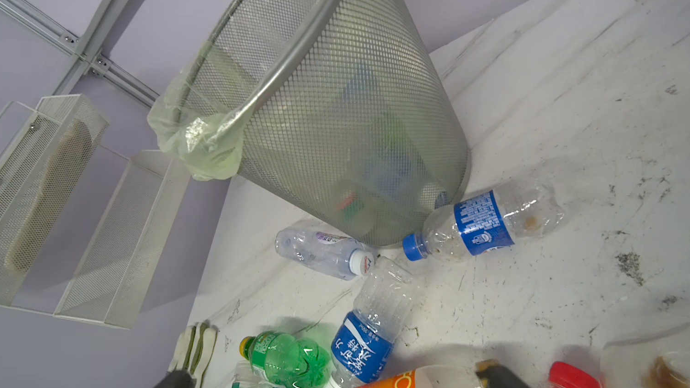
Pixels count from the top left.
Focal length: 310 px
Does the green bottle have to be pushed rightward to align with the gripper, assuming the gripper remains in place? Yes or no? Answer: Yes
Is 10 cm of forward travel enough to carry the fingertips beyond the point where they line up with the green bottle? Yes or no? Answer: No
